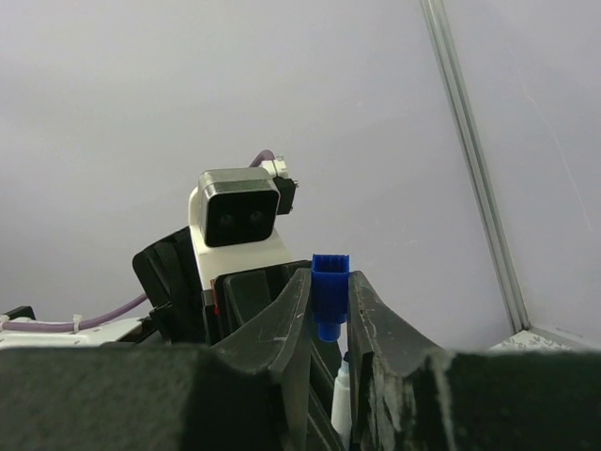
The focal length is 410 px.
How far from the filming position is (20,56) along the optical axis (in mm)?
691

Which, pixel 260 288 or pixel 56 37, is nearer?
pixel 260 288

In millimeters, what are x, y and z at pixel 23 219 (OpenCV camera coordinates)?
(-451, -10, 697)

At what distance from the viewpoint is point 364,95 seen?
82.0 centimetres

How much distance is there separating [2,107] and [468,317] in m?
0.96

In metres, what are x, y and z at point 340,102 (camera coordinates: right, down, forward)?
(0.081, -0.244, 0.809)

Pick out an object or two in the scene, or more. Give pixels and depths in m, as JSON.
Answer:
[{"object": "blue cap", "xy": [329, 291], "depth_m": 0.141}]

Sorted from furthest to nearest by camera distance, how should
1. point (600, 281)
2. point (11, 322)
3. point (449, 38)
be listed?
point (449, 38)
point (600, 281)
point (11, 322)

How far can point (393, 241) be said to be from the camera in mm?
843

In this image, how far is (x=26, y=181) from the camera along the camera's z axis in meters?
0.70

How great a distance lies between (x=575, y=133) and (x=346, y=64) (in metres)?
0.44

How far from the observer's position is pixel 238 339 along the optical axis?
0.277 feet

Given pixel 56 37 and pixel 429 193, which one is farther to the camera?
pixel 429 193

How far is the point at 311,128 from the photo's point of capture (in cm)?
79.8

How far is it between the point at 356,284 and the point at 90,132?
720mm

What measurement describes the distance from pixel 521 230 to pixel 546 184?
136mm

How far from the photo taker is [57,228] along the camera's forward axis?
70.7 cm

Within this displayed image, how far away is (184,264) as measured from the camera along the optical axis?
302 millimetres
